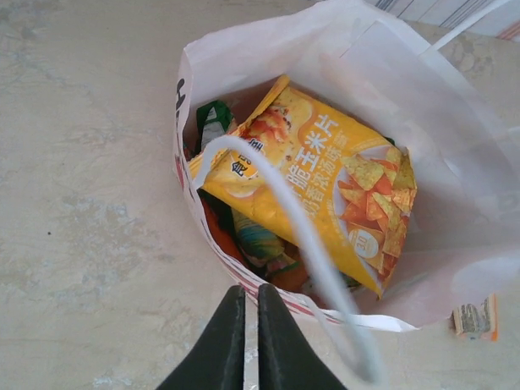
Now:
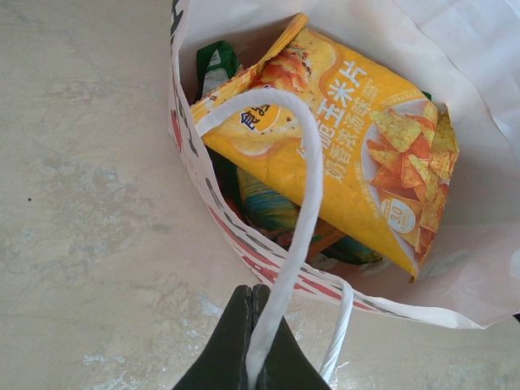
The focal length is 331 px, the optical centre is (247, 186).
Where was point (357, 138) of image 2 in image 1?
[329, 179]
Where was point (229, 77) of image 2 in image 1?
[224, 129]
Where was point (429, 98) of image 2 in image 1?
[392, 143]
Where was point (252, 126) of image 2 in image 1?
[241, 173]
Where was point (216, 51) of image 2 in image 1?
[213, 108]
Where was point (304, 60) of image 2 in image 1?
[285, 115]
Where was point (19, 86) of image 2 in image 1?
[43, 134]
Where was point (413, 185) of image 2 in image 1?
[377, 218]
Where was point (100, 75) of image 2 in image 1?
[113, 122]
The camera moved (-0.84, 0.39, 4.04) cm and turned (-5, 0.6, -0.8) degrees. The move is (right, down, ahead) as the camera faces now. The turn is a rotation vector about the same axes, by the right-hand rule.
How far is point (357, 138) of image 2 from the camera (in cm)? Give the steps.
In image 1: (329, 179)
Lens distortion: small
Without the rotation = (329, 179) rotated by (5, -0.6, 0.8) degrees = (326, 151)
Parallax in x = 326 - 357 = -31 px
Pixels from centre = 326 - 247 = 79 px
Depth = (focal length × move right - pixels from centre × move ahead) / parallax = (331 × (-0.84) - 79 × 4.04) / (-31) = (-278.04 - 319.16) / (-31) = -597.2 / (-31) = 19.3 cm
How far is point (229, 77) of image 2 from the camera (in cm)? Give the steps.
In image 1: (224, 129)
Lens distortion: small
Without the rotation = (224, 129) rotated by (5, -0.6, 0.8) degrees = (221, 98)
Parallax in y = 98 - 77 = 21 px
Pixels from centre = 98 - 186 = -88 px
Depth = (focal length × move down - pixels from centre × move ahead) / parallax = (331 × 0.39 - (-88) × 4.04) / 21 = (129.09 - (-355.52)) / 21 = 484.61 / 21 = 23.1 cm
